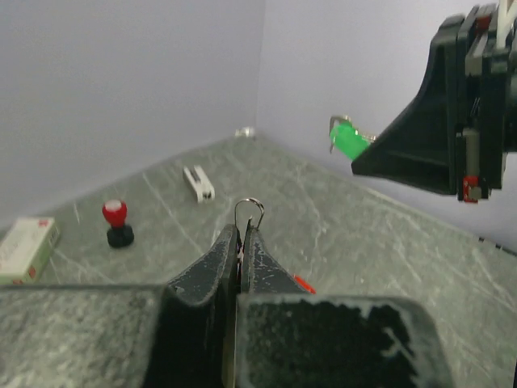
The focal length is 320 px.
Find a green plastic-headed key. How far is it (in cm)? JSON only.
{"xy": [347, 139], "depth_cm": 24.8}
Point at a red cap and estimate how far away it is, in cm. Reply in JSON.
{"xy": [114, 209], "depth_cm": 47.4}
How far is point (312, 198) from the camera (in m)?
0.67
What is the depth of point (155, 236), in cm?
54.0
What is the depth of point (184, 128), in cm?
76.3
